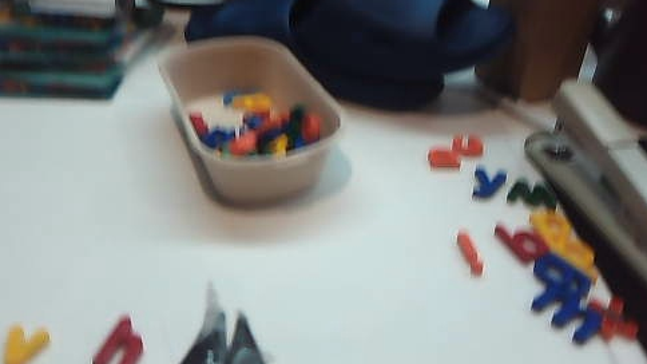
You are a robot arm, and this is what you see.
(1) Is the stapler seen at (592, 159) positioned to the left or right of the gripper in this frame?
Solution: Right.
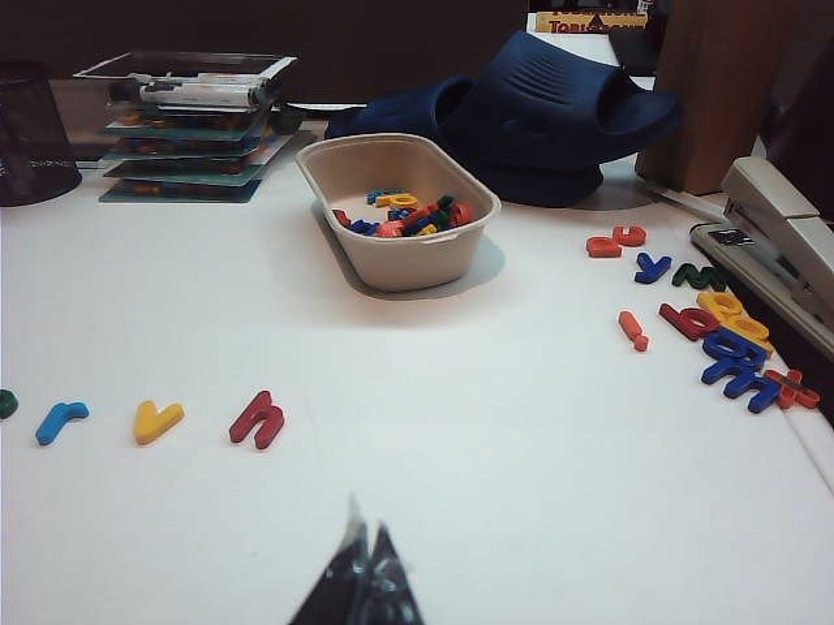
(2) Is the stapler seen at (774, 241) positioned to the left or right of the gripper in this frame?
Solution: Right.
